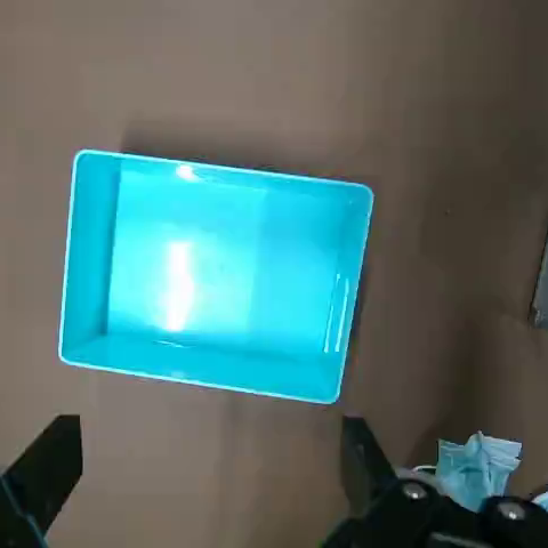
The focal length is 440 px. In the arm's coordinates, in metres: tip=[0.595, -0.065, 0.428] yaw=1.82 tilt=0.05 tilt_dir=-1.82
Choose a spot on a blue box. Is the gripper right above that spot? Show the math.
Blue box: pixel (214, 274)
Going straight down, the gripper lands at: (251, 285)
Error right in the image ~ -0.049 m
Error up in the image ~ 0.015 m
Image right, in the arm's axes = (cos(yaw), sin(yaw)) = (cos(1.82), sin(1.82)) = (-0.247, 0.969)
Image up, in the arm's axes = (-sin(yaw), cos(yaw)) = (-0.969, -0.247)
Move = error right * image right + error up * image up = -0.049 * (-0.247, 0.969) + 0.015 * (-0.969, -0.247) = (-0.002, -0.051) m
Target = tip + move = (0.595, -0.065) + (-0.002, -0.051) = (0.593, -0.116) m
Distance to move = sqrt((-0.002)**2 + (-0.051)**2) = 0.051 m
Lined up (within 0.02 m)? 0.051 >= 0.02, so no
